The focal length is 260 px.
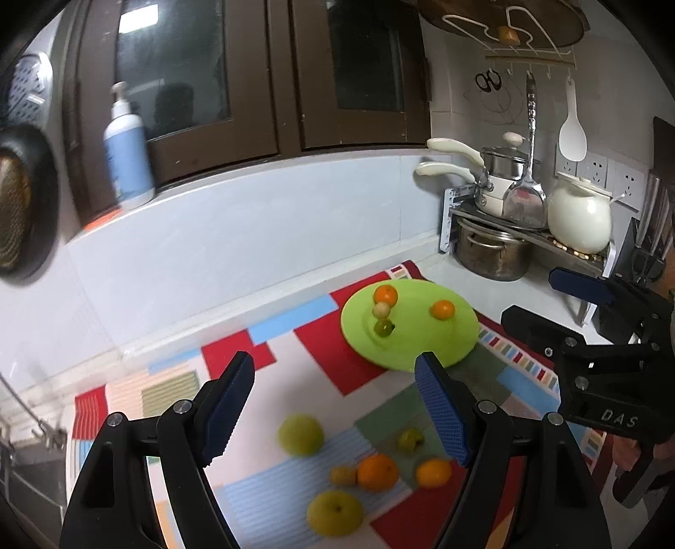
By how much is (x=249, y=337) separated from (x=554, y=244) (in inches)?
22.52

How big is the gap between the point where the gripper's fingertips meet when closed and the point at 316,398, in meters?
0.205

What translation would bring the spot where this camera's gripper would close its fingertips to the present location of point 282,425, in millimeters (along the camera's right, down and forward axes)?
(-53, 107, 103)

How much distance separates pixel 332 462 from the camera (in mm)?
229

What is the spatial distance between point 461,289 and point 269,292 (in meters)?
0.370

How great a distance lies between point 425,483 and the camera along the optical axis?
0.596 feet

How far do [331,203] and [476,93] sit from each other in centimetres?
46.6

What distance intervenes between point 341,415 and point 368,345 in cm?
11.1

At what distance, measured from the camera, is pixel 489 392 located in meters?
0.276

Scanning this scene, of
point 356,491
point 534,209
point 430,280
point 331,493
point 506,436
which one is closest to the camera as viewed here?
point 506,436

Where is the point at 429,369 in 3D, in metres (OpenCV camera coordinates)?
(0.038, 0.033, 0.095)

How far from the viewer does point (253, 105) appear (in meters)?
0.333

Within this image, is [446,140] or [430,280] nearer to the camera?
[446,140]

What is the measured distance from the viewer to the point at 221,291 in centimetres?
37.9

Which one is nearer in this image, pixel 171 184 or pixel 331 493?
pixel 331 493

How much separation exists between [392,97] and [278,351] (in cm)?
56.5

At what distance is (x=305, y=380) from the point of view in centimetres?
33.0

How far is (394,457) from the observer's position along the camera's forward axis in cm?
22.7

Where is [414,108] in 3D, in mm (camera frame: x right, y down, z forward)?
(190, -422, 489)

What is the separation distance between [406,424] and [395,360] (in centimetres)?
9.3

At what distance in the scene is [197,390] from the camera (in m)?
0.313

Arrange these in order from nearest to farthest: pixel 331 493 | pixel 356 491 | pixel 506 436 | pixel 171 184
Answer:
pixel 506 436, pixel 331 493, pixel 356 491, pixel 171 184

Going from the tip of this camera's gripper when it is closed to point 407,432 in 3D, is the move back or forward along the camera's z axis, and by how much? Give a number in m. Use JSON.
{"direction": "forward", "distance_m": 0.099}

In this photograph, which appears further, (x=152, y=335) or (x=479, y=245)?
(x=479, y=245)

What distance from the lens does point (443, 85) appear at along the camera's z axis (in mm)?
442

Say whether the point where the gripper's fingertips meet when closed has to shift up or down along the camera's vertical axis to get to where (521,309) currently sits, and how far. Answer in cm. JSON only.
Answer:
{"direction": "up", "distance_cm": 2.2}

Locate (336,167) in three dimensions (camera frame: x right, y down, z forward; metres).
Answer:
(0.003, -0.194, 0.392)
